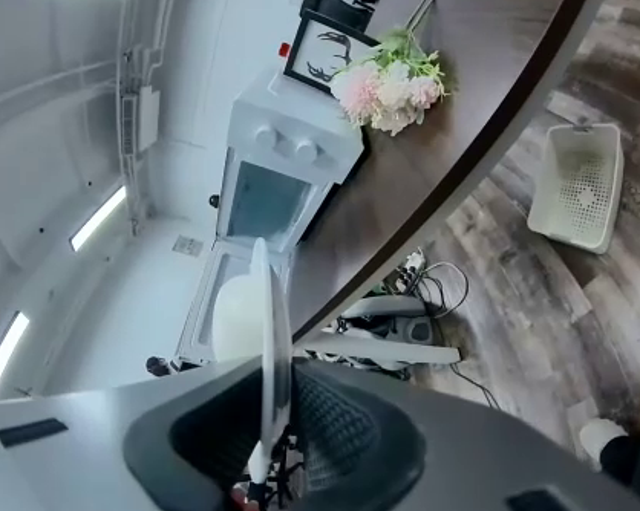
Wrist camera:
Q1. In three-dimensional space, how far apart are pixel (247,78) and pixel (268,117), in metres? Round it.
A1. 3.36 metres

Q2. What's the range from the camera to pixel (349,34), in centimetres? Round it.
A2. 36 centimetres or so.

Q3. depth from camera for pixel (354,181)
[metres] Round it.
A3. 0.45 metres or so.

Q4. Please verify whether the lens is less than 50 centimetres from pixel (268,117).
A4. yes

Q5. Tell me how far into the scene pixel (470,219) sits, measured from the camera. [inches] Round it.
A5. 41 inches.

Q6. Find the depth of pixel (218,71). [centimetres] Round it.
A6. Close to 252 centimetres.

